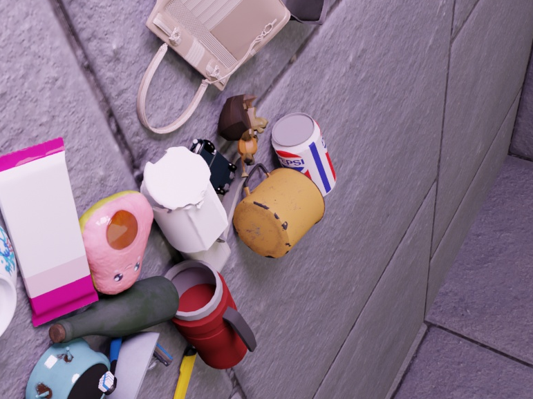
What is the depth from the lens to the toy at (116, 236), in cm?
65.1
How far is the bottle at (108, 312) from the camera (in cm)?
69.0
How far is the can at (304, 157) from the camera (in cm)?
93.8
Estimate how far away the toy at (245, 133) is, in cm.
77.3
